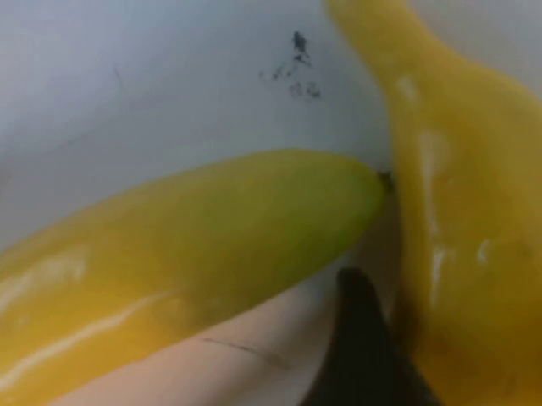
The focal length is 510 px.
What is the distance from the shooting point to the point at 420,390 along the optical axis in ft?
0.224

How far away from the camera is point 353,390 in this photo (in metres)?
0.068

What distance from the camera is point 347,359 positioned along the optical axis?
7.7 cm

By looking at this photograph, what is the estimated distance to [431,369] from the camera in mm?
106

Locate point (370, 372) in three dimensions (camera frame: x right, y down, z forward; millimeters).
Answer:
(14, 23, 73)

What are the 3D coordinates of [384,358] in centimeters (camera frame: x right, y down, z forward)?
(1.7, 2.2, 7.8)

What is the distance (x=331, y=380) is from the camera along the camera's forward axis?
71 millimetres

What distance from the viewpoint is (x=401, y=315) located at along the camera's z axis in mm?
115

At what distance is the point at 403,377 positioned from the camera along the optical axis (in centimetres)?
7.2

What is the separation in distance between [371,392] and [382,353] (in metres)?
0.012

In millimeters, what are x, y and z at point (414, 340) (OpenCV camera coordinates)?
(30, 26, 108)

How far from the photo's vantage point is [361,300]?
0.098 m

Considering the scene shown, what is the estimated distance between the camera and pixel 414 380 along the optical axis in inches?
2.82
